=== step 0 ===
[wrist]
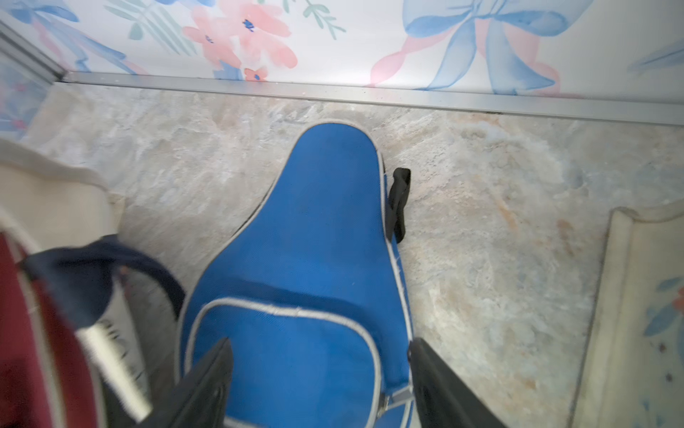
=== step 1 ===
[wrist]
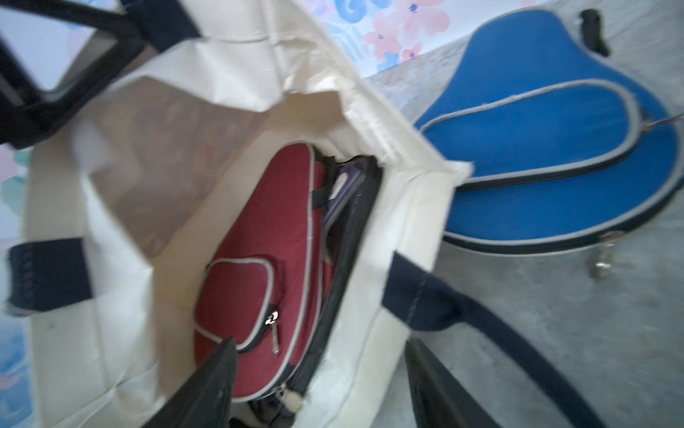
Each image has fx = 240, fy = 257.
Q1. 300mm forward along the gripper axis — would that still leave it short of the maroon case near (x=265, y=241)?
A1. no

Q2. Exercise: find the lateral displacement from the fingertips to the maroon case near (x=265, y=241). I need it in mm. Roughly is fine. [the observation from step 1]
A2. left 75mm

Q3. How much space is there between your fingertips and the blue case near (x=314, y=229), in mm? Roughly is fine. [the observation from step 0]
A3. about 100mm

